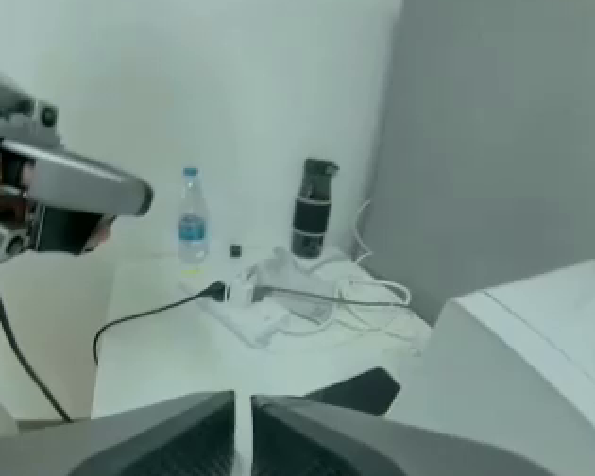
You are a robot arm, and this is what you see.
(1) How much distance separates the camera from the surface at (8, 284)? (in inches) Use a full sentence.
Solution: The surface at (8, 284) has a depth from the camera of 21.0 in.
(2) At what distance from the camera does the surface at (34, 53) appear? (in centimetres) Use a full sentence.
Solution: Measured from the camera, the surface at (34, 53) is 39.7 cm away.
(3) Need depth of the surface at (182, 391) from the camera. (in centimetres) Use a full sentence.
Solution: The z-distance from the camera to the surface at (182, 391) is 33.5 cm.
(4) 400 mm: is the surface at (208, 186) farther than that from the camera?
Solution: Yes.
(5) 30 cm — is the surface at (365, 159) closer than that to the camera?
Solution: No.
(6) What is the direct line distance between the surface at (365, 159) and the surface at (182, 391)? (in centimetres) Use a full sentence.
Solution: The distance of the surface at (365, 159) from the surface at (182, 391) is about 70.7 cm.
